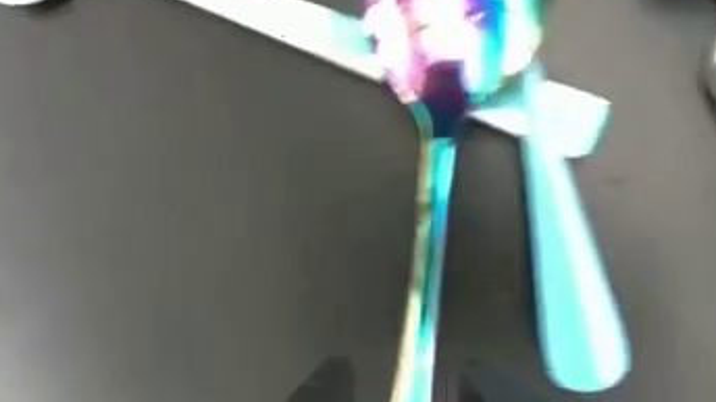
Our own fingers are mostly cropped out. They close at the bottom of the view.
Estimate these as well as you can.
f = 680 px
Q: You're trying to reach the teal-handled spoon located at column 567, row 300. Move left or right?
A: It's right for the teal-handled spoon located at column 567, row 300.
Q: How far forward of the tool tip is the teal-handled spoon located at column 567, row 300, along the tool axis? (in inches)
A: That'd be 2.2 inches.
